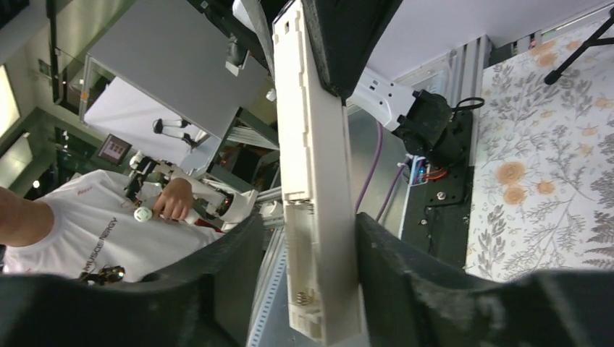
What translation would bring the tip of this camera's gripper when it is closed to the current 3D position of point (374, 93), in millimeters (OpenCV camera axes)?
(102, -148, 338)

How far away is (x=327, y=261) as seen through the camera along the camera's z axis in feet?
0.414

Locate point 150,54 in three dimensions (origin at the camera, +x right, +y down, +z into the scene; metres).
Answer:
(-1.036, -0.796, 2.015)

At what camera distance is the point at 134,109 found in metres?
2.359

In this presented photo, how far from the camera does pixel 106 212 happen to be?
0.827m

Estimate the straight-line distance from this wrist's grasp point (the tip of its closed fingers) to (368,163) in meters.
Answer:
0.621

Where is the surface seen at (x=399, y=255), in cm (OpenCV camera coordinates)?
(2.5, 2.2, 8.8)

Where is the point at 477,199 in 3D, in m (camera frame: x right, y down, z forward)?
(0.265, 0.036, 0.493)

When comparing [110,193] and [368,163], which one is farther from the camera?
[110,193]

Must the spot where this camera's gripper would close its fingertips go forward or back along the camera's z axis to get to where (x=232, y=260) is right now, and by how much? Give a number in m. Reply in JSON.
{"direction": "back", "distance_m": 0.063}

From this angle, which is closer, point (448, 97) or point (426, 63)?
point (448, 97)

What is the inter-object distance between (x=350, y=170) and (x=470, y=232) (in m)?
0.414

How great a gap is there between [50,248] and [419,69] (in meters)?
1.016

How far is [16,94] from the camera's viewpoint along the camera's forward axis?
147.34 inches

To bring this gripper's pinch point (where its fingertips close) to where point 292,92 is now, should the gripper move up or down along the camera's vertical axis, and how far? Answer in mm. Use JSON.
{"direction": "up", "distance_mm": 56}

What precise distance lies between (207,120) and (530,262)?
85.03 inches

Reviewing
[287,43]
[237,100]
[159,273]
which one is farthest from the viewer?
[237,100]

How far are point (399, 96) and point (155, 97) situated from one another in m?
2.001

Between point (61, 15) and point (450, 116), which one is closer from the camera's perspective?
point (450, 116)

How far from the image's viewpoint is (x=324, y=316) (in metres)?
0.124

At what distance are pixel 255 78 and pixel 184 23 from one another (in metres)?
0.587

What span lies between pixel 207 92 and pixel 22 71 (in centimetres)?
302.4

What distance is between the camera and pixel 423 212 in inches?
21.75

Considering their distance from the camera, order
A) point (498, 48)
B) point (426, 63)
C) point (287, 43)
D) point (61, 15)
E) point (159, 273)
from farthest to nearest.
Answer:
1. point (61, 15)
2. point (426, 63)
3. point (498, 48)
4. point (287, 43)
5. point (159, 273)

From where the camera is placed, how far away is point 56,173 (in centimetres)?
424.7

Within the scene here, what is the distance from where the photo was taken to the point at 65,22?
3.270m

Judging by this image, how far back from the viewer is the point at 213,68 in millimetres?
2197
